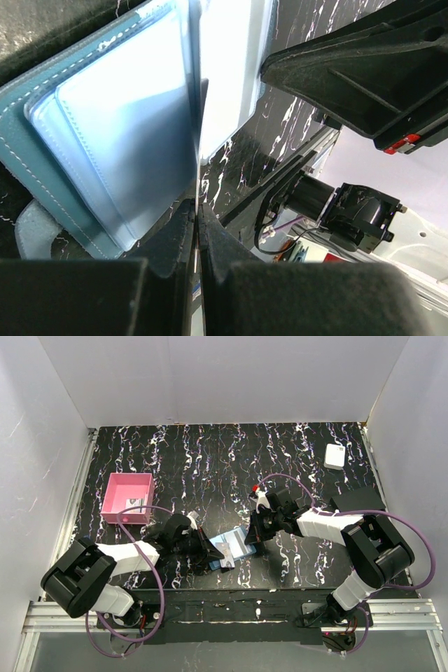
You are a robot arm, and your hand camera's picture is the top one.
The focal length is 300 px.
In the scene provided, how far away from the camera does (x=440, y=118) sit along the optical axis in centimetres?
16.9

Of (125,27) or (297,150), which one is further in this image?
(297,150)

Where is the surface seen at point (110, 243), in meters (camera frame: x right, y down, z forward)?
(-0.054, 0.036, 0.140)

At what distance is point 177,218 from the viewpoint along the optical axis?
114 millimetres

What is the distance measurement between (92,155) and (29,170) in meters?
0.02

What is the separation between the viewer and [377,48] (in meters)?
0.16

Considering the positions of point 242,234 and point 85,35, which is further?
point 242,234

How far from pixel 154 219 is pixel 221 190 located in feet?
0.34

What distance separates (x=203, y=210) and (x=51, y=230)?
60 mm

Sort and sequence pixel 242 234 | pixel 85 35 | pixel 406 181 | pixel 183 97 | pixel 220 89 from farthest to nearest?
pixel 406 181, pixel 242 234, pixel 220 89, pixel 183 97, pixel 85 35

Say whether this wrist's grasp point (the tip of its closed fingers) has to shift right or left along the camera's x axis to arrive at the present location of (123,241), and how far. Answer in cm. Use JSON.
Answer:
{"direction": "left", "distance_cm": 3.4}

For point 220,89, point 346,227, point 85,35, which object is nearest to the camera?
point 85,35

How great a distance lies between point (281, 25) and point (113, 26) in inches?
5.78

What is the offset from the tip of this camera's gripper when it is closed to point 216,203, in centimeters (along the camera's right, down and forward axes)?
(0.7, 1.1, 11.0)

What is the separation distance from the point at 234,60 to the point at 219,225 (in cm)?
8.6

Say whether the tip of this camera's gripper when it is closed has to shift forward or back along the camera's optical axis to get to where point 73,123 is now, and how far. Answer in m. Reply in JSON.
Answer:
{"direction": "back", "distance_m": 0.062}

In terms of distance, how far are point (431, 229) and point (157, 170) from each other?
0.41 metres

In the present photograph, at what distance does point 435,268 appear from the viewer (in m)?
0.40

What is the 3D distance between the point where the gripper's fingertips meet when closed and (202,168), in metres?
0.06

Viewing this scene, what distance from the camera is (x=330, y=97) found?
189mm

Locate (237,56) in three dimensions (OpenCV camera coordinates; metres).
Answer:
(0.006, -0.056, 0.152)

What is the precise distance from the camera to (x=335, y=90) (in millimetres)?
184

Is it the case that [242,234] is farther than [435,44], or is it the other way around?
[242,234]

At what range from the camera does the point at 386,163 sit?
67.9 cm

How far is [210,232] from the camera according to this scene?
10.1 centimetres

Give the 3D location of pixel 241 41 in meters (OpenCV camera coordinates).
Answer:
(0.008, -0.062, 0.150)

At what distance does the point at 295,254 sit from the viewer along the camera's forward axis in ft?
2.76
